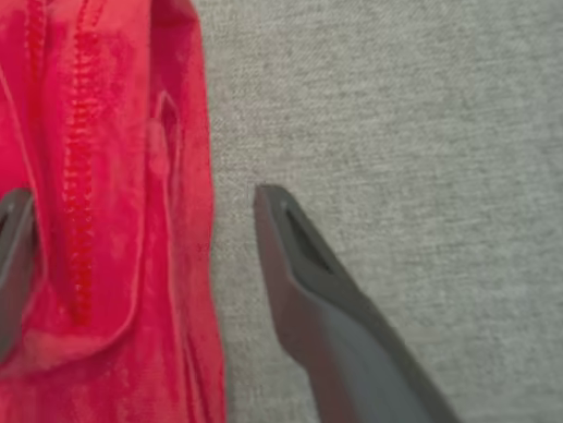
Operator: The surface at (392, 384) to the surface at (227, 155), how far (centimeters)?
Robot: ~6.5cm
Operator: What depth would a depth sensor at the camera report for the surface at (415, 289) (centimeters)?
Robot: ~11.9cm
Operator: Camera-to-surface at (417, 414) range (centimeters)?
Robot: ~7.0cm
